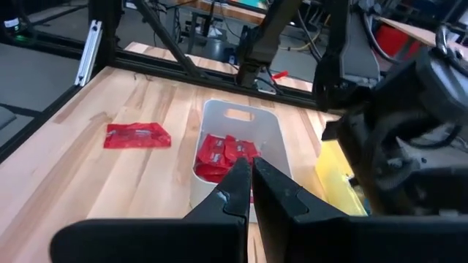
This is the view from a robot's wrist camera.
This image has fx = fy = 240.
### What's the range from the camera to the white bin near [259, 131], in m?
0.470

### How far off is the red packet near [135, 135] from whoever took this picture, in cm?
42.1

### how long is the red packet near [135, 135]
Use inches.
4.2

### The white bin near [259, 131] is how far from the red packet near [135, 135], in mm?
230

